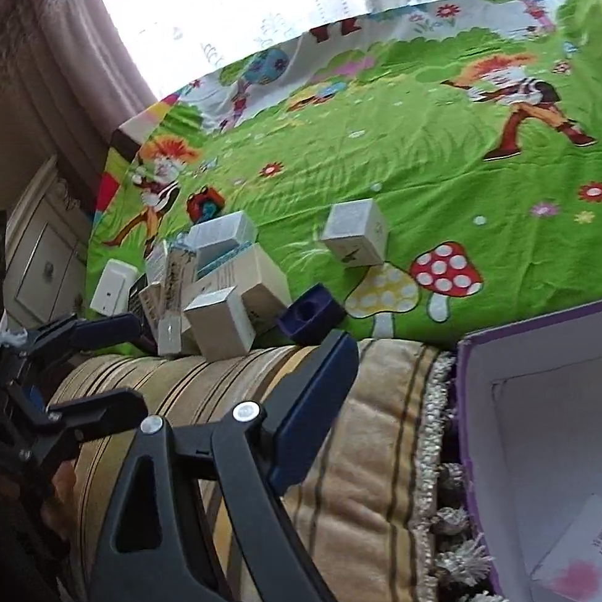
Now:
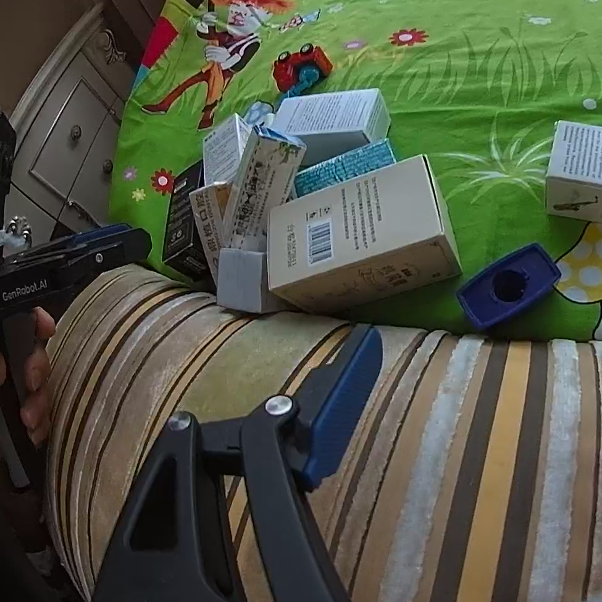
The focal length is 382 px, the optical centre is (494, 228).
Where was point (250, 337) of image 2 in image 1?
[174, 364]
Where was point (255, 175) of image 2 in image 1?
[172, 271]
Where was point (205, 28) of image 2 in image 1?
[139, 179]
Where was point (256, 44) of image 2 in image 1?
[177, 189]
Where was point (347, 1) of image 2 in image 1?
[235, 147]
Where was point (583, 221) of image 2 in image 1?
[365, 267]
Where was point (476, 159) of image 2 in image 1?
[304, 244]
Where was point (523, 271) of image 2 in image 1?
[315, 301]
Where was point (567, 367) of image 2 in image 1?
hidden
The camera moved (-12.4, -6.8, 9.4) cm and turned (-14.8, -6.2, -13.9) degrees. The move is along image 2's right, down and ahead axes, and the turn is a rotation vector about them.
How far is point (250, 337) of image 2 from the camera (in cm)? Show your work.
In image 1: (174, 364)
Lens distortion: too large to triangulate
Estimated depth ≈ 15.9 cm
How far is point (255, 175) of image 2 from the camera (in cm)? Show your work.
In image 1: (172, 271)
Lens distortion: too large to triangulate
Estimated depth ≈ 18.1 cm
